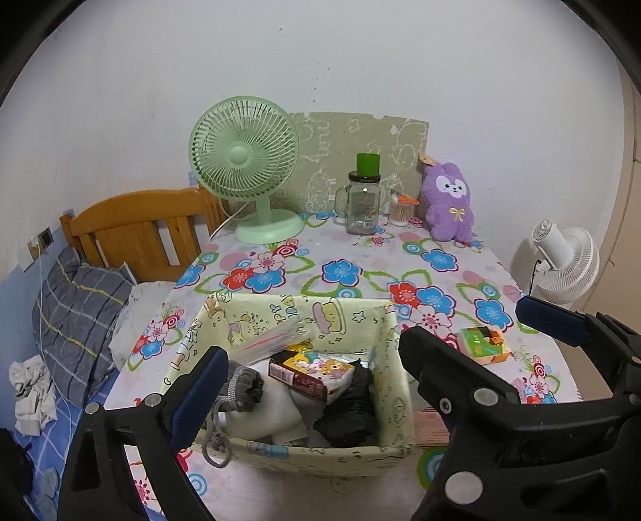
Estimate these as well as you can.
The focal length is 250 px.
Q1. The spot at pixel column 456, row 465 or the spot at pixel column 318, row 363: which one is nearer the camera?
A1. The spot at pixel column 456, row 465

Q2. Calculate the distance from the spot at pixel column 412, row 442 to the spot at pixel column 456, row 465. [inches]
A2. ~4.8 inches

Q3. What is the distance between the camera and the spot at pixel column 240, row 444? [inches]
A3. ~5.0 inches

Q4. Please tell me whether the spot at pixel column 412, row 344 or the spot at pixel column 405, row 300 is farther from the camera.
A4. The spot at pixel column 405, row 300

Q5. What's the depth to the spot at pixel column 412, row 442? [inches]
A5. ~5.1 inches

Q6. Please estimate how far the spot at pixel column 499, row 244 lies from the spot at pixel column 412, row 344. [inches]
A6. ~33.9 inches

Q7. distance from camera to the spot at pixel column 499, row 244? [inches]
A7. ~27.5 inches

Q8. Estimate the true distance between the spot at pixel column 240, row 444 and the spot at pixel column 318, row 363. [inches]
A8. ~4.7 inches

